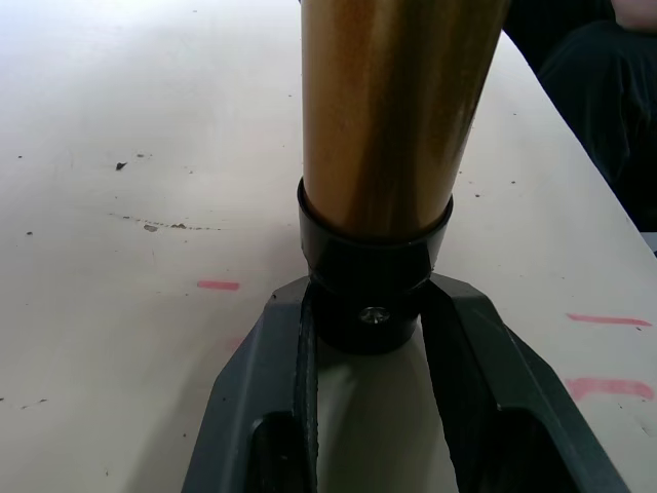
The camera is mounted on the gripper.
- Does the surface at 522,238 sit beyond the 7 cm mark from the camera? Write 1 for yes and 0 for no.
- 1
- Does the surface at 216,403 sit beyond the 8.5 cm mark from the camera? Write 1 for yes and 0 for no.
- 0
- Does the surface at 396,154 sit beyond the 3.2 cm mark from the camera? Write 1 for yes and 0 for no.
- 1
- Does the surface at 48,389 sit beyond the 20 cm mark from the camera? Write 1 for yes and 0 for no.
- 0
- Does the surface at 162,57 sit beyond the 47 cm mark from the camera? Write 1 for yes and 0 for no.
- 0
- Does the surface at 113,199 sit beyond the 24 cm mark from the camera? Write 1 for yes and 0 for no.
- 0
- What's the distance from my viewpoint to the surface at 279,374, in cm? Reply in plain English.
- The surface at 279,374 sits about 6.2 cm away.
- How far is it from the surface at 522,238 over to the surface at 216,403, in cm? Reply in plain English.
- It comes to 10.7 cm.
